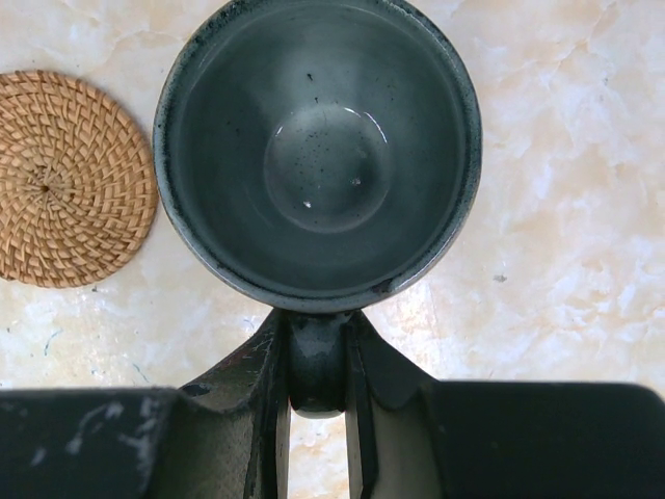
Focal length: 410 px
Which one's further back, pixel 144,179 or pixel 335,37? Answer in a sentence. That would be pixel 144,179.
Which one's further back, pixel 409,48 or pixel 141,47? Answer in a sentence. That would be pixel 141,47.
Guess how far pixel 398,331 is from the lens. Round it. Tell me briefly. 22 cm or so.
